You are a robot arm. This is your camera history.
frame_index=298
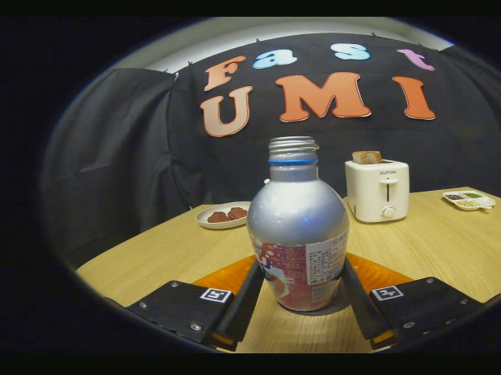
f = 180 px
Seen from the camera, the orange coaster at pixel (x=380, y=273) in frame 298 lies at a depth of 8 centimetres.
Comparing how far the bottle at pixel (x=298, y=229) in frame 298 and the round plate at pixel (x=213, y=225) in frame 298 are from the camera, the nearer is the bottle.
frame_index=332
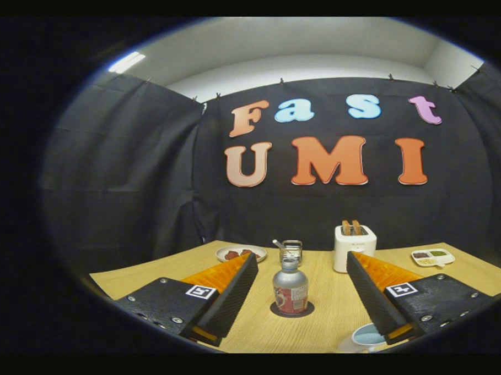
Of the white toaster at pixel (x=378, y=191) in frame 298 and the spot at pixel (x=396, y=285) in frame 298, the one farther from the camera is the white toaster at pixel (x=378, y=191) in frame 298.
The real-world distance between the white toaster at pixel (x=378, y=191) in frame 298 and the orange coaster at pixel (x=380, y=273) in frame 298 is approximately 32 centimetres.
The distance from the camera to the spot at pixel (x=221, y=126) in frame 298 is 95 centimetres.
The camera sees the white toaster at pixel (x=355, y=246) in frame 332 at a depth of 45 centimetres.
